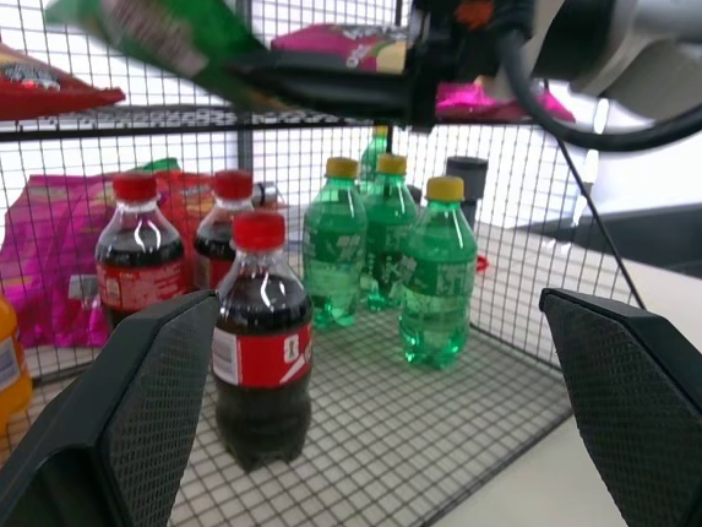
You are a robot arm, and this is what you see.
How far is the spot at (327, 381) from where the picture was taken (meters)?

roughly 0.382 m

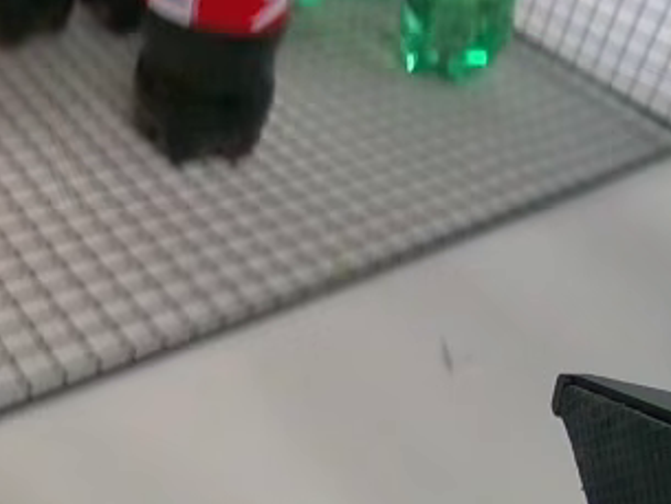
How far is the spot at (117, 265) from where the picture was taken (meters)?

roughly 0.305 m

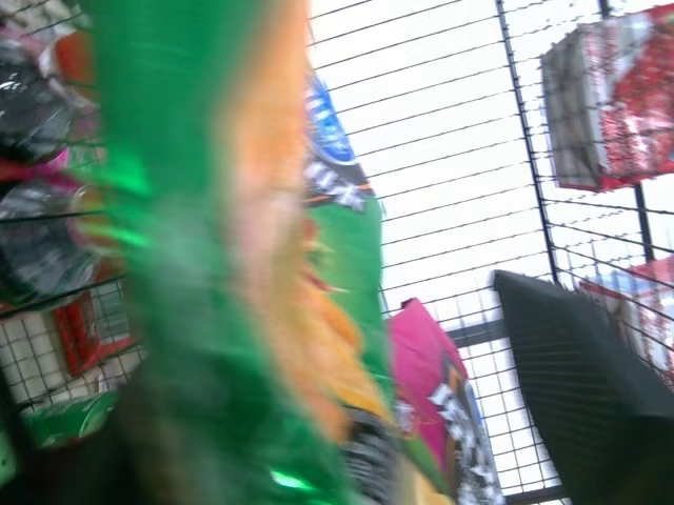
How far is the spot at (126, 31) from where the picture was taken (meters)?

roughly 0.065 m

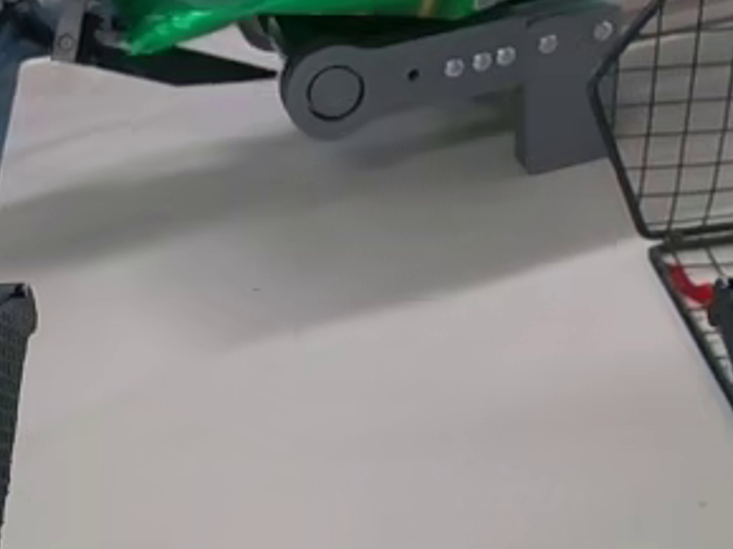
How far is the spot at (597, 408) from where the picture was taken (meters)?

roughly 0.309 m

